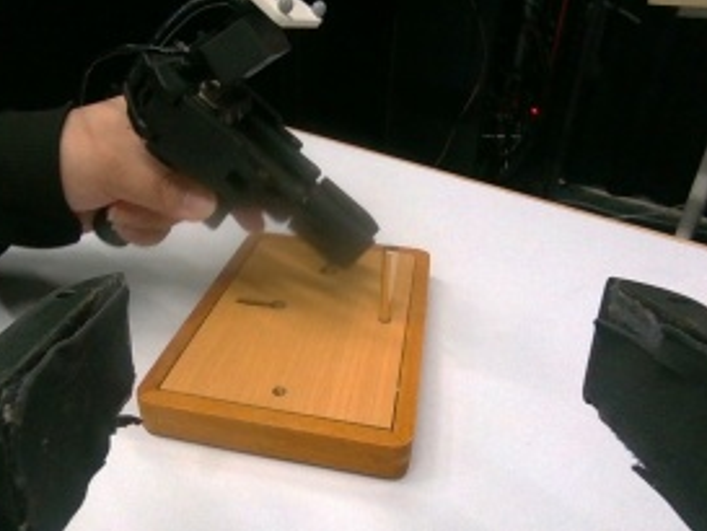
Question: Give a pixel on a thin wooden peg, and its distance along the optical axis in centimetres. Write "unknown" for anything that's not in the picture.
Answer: column 387, row 283, 32.6 centimeters

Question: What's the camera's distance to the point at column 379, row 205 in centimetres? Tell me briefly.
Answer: About 49.0 centimeters.

